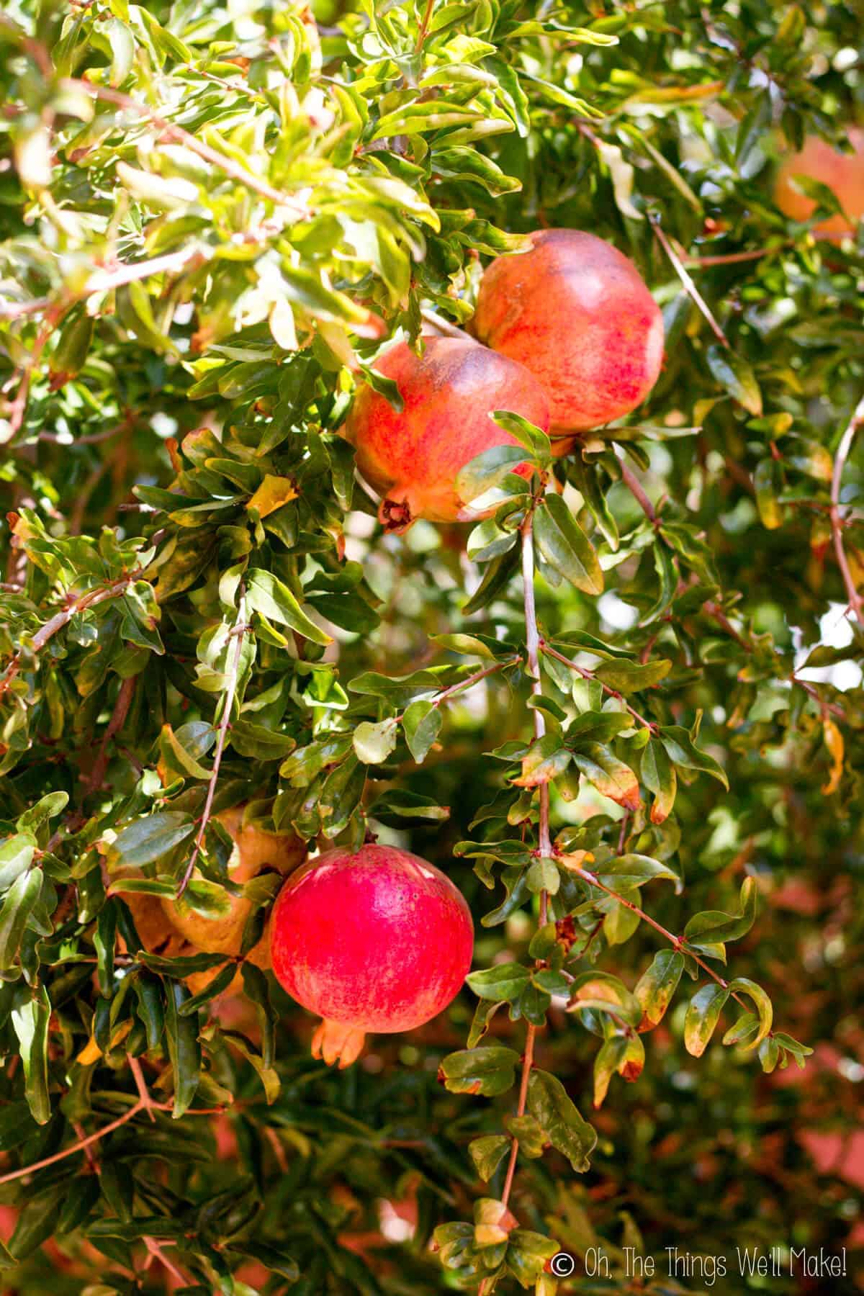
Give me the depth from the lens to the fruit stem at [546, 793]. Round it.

The fruit stem at [546, 793] sits about 73 centimeters away.

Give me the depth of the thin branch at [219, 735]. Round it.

The thin branch at [219, 735] sits about 73 centimeters away.

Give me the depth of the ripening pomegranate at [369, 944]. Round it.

The ripening pomegranate at [369, 944] sits about 74 centimeters away.

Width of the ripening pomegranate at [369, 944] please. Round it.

9 centimeters or so.

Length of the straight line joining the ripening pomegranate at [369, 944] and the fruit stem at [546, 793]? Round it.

Around 10 centimeters.

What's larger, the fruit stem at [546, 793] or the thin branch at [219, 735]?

The fruit stem is larger.

